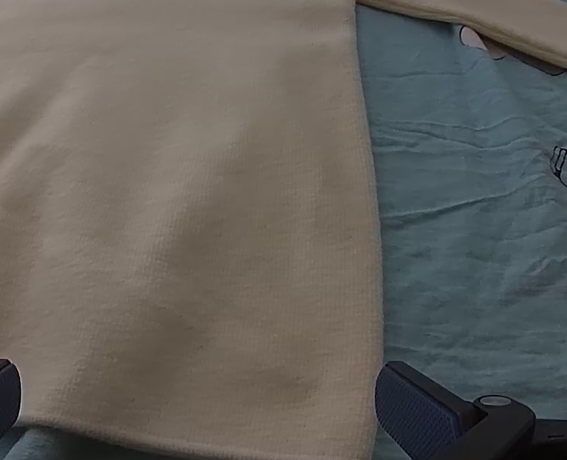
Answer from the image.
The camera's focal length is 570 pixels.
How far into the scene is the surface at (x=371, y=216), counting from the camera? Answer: It's about 26.3 cm away.
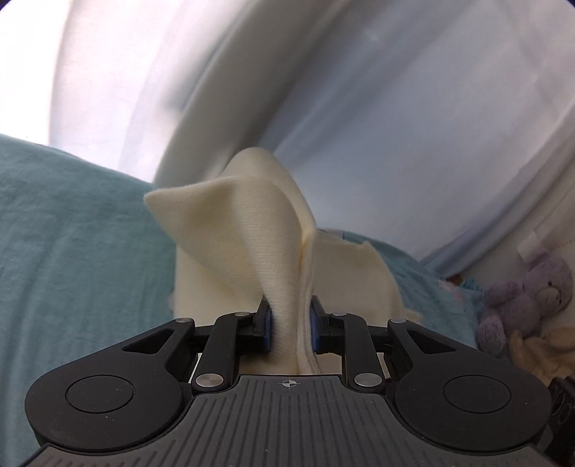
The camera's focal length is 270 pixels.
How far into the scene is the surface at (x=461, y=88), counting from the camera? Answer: It's about 32.7 cm away.
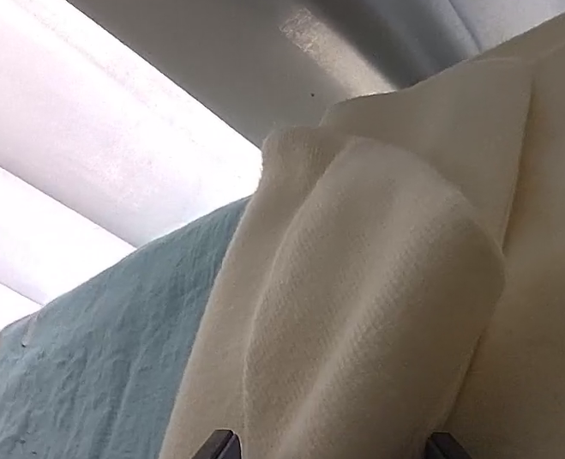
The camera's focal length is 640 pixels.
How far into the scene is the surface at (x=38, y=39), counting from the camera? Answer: It's about 38.2 cm away.
